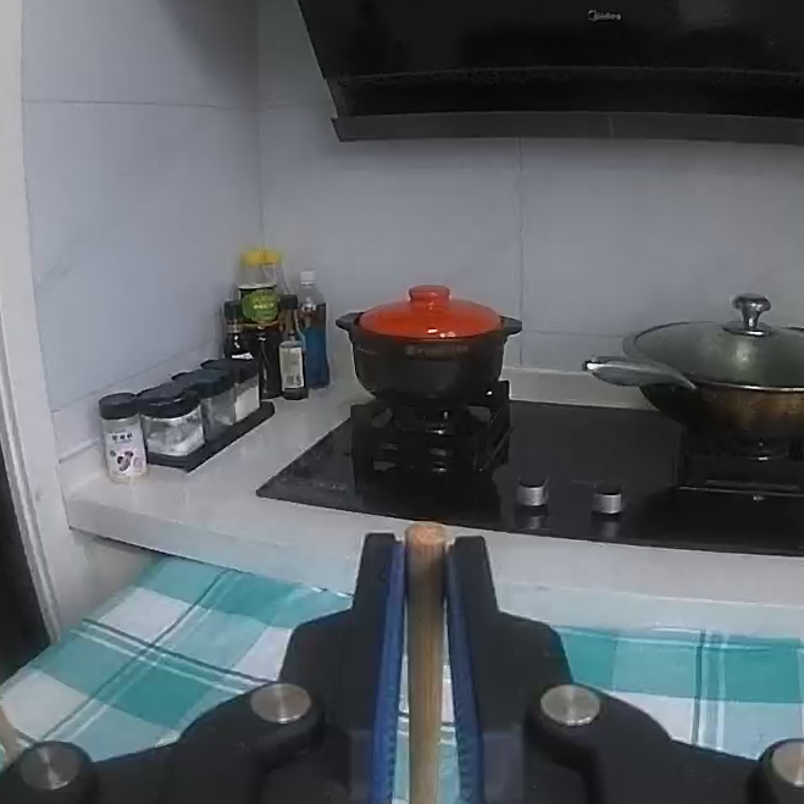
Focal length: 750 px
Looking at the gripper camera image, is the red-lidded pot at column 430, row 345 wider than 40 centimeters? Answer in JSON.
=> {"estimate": false}
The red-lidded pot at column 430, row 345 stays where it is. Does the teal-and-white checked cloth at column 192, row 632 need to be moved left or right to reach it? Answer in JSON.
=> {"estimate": "right"}
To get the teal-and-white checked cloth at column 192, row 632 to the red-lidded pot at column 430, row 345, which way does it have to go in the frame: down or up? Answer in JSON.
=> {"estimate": "up"}
